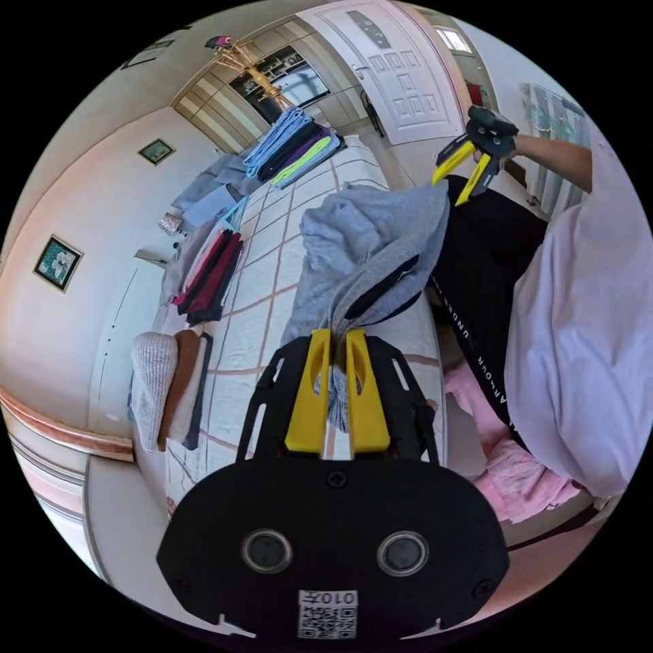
The depth of point x=190, y=260 is fifty-three centimetres.
The depth of point x=371, y=491 is four centimetres.
The depth of point x=186, y=264 is fifty-two centimetres.
The depth of point x=290, y=397 is eight centimetres.
The depth of point x=217, y=415 is forty-eight centimetres.
The depth of point x=300, y=434 is seven centimetres.
As the crow flies, point x=186, y=264 to point x=371, y=491 is seventy-four centimetres.
